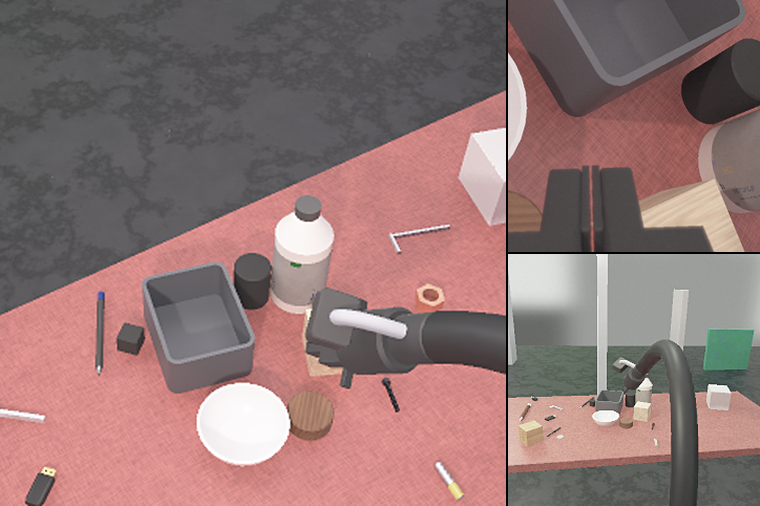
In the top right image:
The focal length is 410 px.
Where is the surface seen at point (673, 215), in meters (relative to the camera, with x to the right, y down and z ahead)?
(0.021, 0.047, 0.217)

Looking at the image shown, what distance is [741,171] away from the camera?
27.1cm

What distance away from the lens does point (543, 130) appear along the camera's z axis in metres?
0.254

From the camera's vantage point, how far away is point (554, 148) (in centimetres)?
25.4

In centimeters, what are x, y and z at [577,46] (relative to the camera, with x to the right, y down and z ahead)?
(-3.0, -4.2, 21.7)

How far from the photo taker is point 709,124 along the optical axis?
320 millimetres

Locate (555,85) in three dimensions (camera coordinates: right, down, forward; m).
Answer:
(-0.049, -0.025, 0.255)

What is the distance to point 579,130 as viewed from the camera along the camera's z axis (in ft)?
0.874

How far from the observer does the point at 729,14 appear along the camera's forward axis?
0.293 m

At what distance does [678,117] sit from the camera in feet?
1.016

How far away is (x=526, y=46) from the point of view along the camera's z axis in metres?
0.260

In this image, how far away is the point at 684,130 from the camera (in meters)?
0.309
